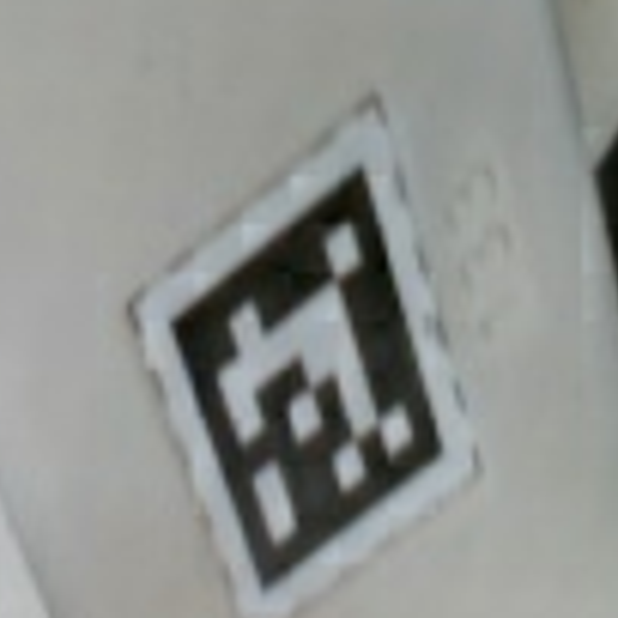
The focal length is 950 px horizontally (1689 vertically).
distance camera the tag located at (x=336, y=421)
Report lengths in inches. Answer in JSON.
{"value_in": 3.5}

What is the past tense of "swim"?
Swam

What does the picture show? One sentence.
A blurry close-up shows a black-and-white square-patterned marker with a white border on a pale grey surface.

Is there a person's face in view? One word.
No

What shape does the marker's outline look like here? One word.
Diamond

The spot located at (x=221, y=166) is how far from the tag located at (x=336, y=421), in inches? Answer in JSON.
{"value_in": 0.7}

